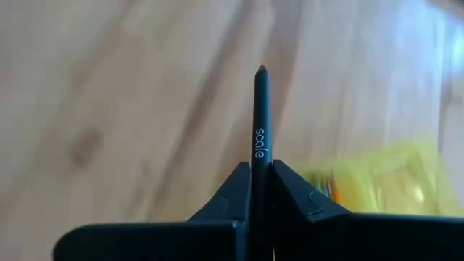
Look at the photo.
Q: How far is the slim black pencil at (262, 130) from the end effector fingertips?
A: 0.019 m
